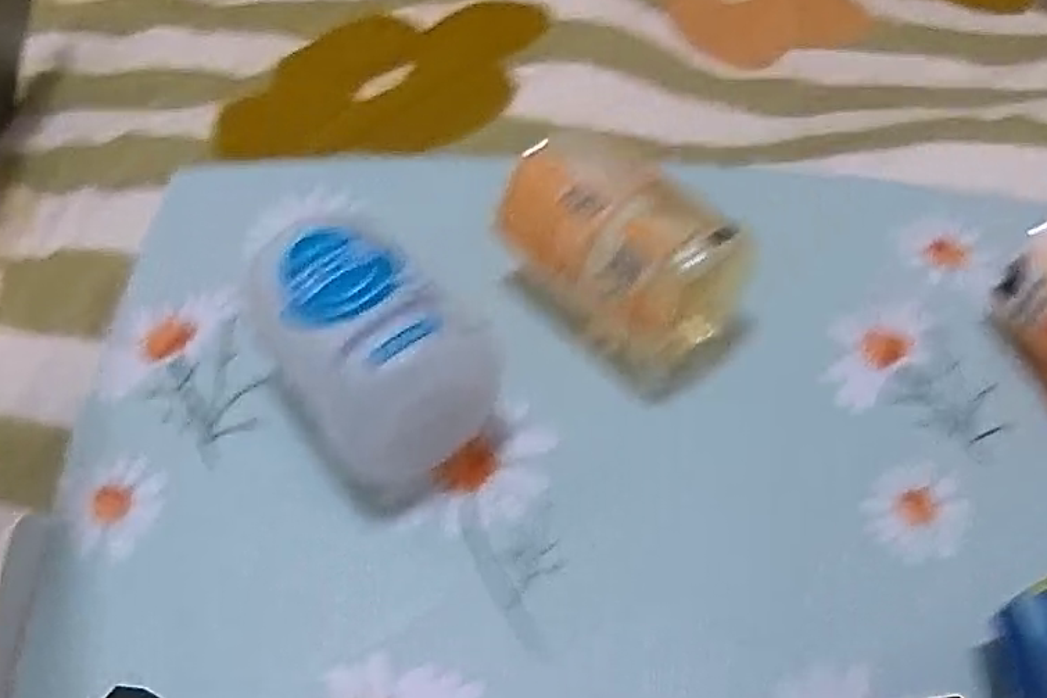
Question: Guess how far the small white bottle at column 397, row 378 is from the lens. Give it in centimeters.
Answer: The z-distance from the camera to the small white bottle at column 397, row 378 is 24.3 cm.

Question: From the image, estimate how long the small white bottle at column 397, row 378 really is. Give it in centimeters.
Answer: Physically, the small white bottle at column 397, row 378 is about 9.2 cm in length.

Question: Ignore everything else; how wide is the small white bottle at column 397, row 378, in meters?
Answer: The breadth of the small white bottle at column 397, row 378 is about 0.055 m.

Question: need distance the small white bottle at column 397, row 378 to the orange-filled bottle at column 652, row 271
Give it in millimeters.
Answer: The estimated distance from the orange-filled bottle at column 652, row 271 to the small white bottle at column 397, row 378 is 92 mm.

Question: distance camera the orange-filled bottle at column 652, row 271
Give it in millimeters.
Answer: The range from the camera to the orange-filled bottle at column 652, row 271 is 274 mm.

